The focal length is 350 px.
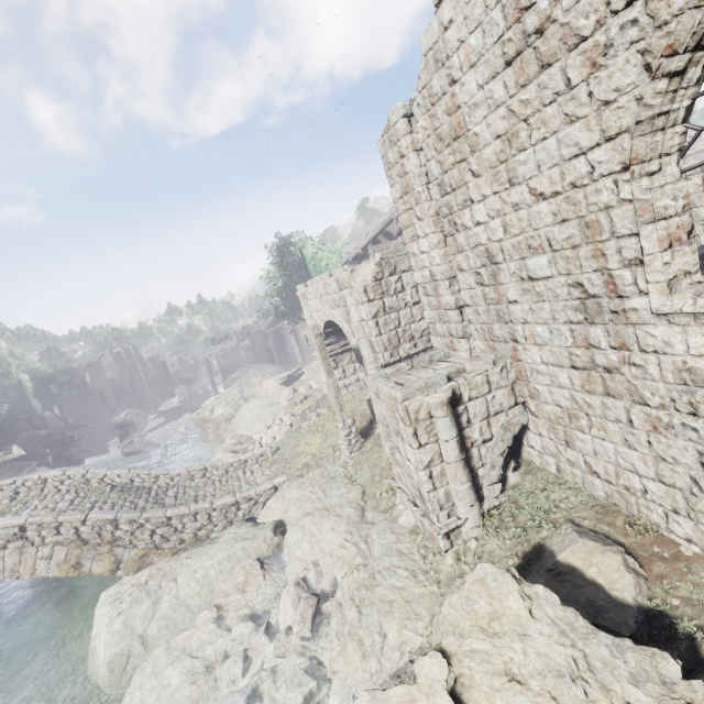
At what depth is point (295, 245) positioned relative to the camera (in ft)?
113

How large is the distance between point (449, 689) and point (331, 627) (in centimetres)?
402

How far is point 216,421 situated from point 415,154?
82.2 feet

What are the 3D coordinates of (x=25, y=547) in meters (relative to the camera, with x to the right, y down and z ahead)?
(-9.44, 5.65, 10.19)

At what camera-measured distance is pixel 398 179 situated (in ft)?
27.7

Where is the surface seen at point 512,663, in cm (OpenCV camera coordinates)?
(175, 342, 386)

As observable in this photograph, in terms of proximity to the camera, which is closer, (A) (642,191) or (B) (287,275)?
(A) (642,191)

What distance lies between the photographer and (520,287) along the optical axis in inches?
262

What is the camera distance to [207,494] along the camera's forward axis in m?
14.2

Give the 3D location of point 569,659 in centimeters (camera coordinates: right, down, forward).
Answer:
(228, 323, 370)

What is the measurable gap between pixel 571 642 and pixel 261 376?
31238mm

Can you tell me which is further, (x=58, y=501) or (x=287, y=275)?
(x=287, y=275)

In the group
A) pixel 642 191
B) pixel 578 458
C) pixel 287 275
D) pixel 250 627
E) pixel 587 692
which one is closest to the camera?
pixel 587 692

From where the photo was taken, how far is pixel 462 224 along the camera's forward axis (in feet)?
24.5

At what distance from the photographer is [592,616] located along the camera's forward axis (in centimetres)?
499

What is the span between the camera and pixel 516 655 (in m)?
3.89

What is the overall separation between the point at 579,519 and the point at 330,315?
11.3 meters

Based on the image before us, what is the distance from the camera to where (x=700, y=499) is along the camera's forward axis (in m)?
4.91

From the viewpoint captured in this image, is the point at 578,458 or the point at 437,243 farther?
the point at 437,243

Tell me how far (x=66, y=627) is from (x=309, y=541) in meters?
9.50

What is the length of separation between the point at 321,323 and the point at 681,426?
13.6 m

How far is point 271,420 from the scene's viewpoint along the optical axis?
2077cm

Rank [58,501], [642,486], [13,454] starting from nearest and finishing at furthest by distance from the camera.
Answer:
[642,486]
[58,501]
[13,454]
